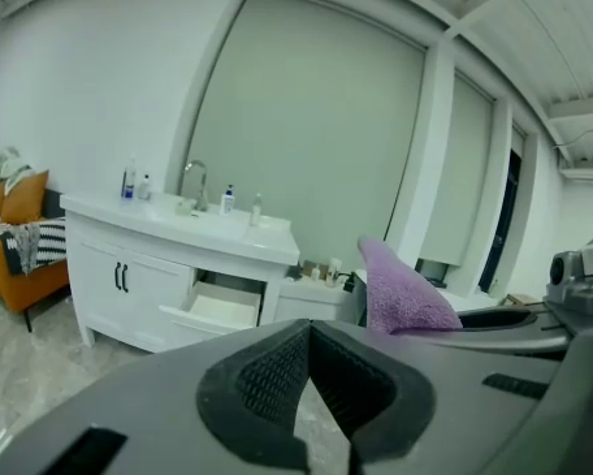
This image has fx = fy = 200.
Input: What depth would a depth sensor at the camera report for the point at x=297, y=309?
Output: 124.8 cm
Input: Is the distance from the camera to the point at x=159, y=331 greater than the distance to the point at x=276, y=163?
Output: No
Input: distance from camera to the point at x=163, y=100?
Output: 85.3 cm
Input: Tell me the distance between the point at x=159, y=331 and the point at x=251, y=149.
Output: 109.2 cm
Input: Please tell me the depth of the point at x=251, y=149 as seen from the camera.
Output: 115.0 cm
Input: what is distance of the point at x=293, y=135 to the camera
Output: 115.9 cm
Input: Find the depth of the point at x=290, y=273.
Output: 125.4 cm
